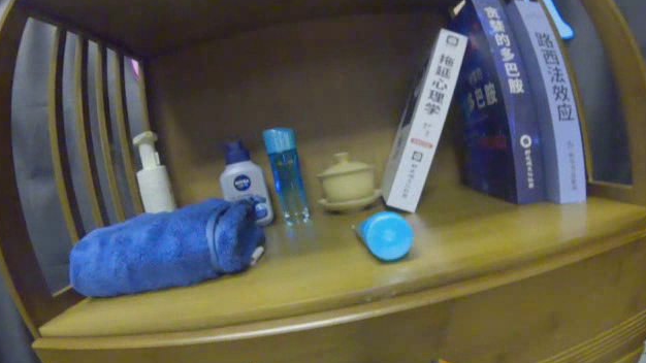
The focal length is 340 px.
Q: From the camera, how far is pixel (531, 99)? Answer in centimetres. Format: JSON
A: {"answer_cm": 28.9}
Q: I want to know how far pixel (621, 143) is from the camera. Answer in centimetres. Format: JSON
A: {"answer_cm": 63.0}
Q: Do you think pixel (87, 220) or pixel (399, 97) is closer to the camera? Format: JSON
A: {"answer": "pixel (87, 220)"}
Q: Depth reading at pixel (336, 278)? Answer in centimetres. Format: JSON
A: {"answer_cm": 20.2}
